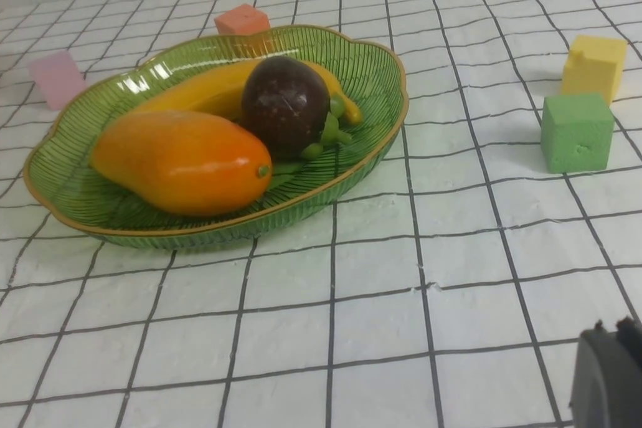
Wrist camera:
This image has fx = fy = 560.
Query: please estimate depth for the dark mangosteen
(A) 35 centimeters (B) 73 centimeters
Result: (A)
Query: I need the actual distance from the dark mangosteen at (284, 105) to the orange mango at (182, 160), not the on-screen one.
(A) 8 centimeters (B) 2 centimeters (C) 1 centimeter (D) 4 centimeters
Result: (A)
Query: Find the true width of the orange mango.
(A) 6 centimeters (B) 3 centimeters
Result: (A)
Query: How far is the yellow banana at (194, 92) to the green leaf-shaped plate at (63, 187)?
(A) 15 centimeters (B) 10 centimeters
Result: (B)
Query: Tell me how far into the scene the yellow banana sits, measured from the camera.
(A) 21 centimeters (B) 39 centimeters
Result: (B)
Query: Report the depth value at the green leaf-shaped plate.
(A) 36 centimeters (B) 71 centimeters
Result: (A)
